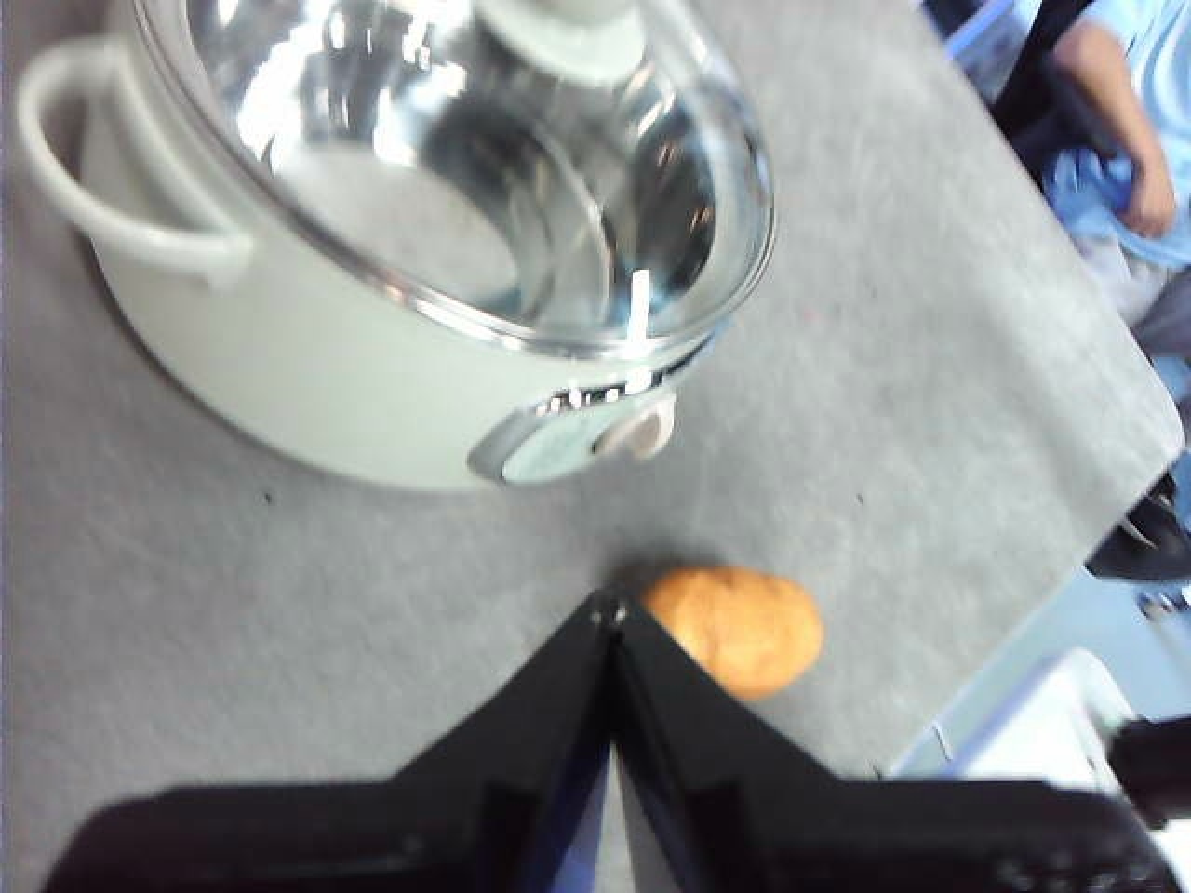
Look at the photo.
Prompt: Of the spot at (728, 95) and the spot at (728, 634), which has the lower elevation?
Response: The spot at (728, 634)

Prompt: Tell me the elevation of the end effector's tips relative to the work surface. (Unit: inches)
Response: Around 8.6in

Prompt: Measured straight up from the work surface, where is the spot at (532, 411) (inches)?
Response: Around 4.2in

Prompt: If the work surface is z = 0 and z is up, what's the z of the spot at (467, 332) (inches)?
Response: Around 5.3in

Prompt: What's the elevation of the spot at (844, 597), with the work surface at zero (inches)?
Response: Around 0.0in

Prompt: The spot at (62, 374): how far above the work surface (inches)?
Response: Around 0.0in

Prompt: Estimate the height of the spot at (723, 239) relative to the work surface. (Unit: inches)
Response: Around 4.8in

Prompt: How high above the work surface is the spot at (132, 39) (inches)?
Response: Around 5.1in

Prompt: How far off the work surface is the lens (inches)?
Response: Around 13.0in

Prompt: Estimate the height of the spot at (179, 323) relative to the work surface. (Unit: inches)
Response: Around 2.3in

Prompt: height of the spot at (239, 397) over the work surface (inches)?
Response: Around 1.8in

